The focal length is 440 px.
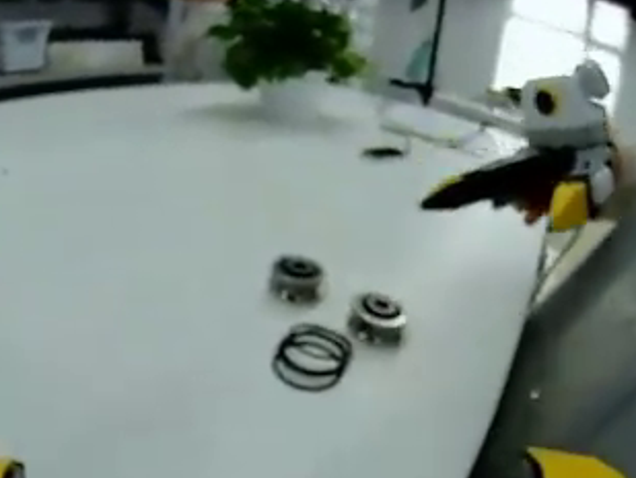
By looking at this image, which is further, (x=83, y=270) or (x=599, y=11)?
(x=599, y=11)

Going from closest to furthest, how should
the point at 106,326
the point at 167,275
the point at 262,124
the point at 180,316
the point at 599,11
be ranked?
the point at 106,326, the point at 180,316, the point at 167,275, the point at 262,124, the point at 599,11

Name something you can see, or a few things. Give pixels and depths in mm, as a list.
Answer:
- wheels (297, 277): 324 mm

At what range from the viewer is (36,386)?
19.4 cm

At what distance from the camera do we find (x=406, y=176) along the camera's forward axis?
0.717 meters

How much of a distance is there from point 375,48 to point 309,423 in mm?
5405

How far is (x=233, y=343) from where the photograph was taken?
269 mm

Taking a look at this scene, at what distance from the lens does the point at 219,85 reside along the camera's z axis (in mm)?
1402

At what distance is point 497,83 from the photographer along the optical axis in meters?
4.641

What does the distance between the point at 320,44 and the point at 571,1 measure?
4935 mm

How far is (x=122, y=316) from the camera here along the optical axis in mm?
268

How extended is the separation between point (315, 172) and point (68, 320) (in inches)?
17.66

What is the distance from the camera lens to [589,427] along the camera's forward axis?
202 millimetres

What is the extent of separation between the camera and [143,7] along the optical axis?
8.331ft

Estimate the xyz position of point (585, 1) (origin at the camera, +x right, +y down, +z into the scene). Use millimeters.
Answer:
(3186, -2757, 3841)

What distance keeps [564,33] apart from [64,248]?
5437 mm

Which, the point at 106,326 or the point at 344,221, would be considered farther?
the point at 344,221

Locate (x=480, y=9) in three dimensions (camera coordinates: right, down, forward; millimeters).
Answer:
(2025, -2758, 4522)
